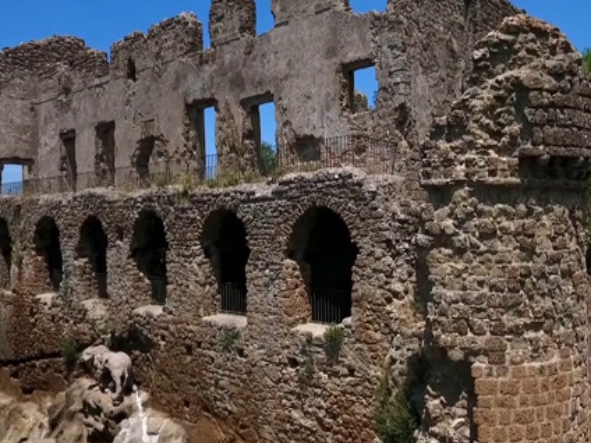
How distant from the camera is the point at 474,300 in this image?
784 centimetres

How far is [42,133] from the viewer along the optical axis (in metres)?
22.6

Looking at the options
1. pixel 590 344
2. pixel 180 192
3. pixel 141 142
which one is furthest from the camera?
pixel 141 142

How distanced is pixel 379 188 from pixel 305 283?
8.13 ft

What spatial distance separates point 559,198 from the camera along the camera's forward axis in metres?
8.11

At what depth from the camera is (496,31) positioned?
26.0 feet

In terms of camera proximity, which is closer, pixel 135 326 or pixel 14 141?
pixel 135 326

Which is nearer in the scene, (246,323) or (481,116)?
(481,116)

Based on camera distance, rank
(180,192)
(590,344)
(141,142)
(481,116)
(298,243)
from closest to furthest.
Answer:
(481,116)
(590,344)
(298,243)
(180,192)
(141,142)

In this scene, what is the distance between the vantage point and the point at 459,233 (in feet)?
26.4

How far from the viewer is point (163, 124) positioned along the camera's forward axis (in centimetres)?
1891

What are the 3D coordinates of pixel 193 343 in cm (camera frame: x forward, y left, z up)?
(1413, 192, -229)

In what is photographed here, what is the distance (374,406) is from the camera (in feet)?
34.5

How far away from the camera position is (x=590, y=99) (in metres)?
7.94

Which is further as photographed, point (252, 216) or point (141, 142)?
point (141, 142)

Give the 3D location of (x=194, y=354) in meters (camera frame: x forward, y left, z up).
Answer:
(14.07, 1.89, -2.49)

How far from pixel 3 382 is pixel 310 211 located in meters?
12.0

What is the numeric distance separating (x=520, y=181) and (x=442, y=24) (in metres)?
7.35

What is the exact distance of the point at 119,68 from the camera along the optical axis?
20229 millimetres

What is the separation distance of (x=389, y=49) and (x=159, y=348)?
7342 millimetres

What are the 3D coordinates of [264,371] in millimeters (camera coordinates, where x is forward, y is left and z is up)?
(12477, 520, -2506)

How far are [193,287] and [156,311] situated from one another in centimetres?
156

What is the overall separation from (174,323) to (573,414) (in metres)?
8.50
